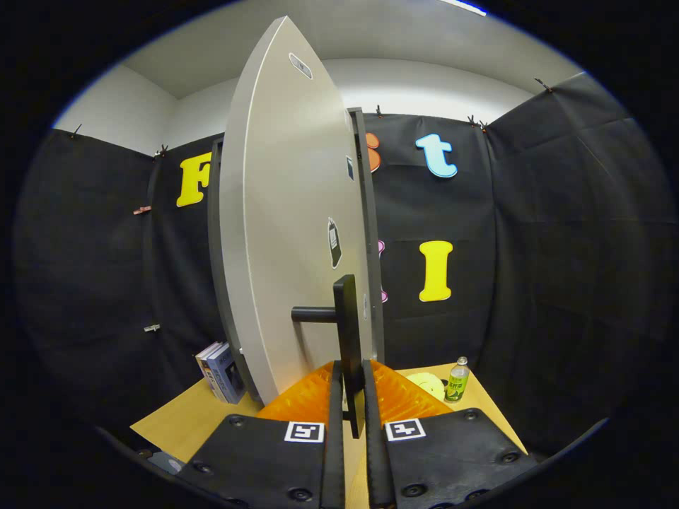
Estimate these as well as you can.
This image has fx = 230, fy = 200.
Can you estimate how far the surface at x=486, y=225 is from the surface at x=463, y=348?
About 27 inches.

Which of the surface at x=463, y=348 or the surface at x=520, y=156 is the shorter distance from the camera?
The surface at x=520, y=156 is the nearer one.

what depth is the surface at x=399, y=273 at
37 inches or so.

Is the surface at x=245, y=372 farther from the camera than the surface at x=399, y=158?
No.

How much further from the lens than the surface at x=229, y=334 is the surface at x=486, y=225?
17 inches farther.

